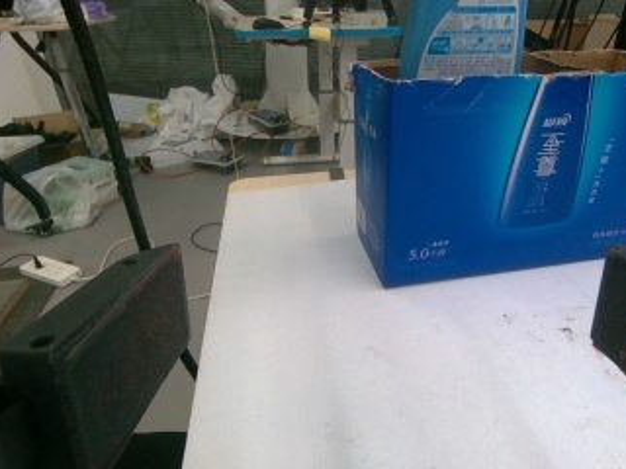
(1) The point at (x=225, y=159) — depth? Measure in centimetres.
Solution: 291.2 cm
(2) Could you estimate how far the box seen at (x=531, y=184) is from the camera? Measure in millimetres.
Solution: 346 mm
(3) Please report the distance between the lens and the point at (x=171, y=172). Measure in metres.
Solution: 2.963 m
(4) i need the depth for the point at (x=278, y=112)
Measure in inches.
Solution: 113.5 in
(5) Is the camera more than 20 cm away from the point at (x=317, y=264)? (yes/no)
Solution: yes
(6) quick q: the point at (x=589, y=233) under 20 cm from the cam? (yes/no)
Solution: no
